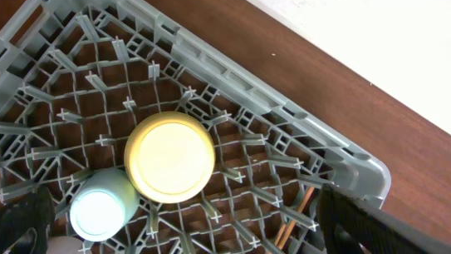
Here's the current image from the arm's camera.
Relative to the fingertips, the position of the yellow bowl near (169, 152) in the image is higher.
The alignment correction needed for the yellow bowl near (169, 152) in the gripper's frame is 2.1 cm left and 11.5 cm down.
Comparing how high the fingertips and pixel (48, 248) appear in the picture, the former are higher.
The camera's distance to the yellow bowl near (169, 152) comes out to 31.3 cm.
